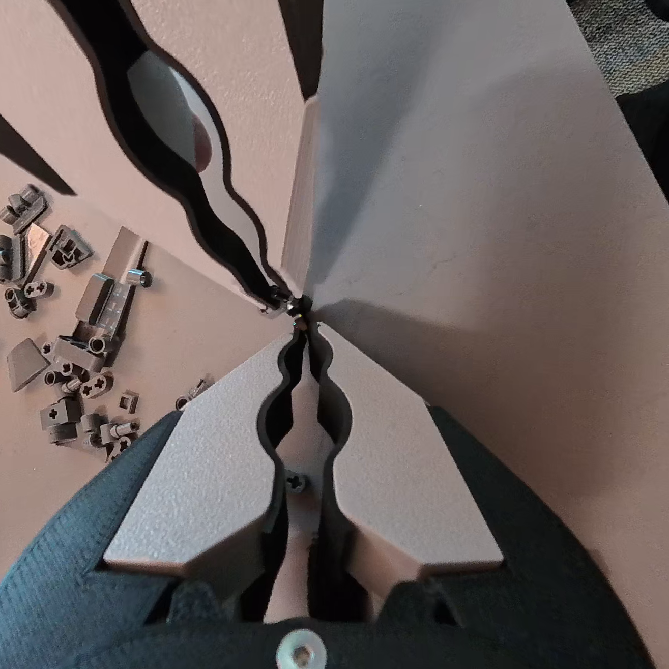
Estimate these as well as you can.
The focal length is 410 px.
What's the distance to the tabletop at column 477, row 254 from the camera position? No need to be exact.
6 in
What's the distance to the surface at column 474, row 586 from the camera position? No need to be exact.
2 in
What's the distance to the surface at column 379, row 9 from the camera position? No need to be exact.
7 in
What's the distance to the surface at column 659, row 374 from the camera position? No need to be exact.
5 in
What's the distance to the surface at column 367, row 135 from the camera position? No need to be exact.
7 in
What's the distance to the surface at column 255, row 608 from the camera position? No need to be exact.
6 in
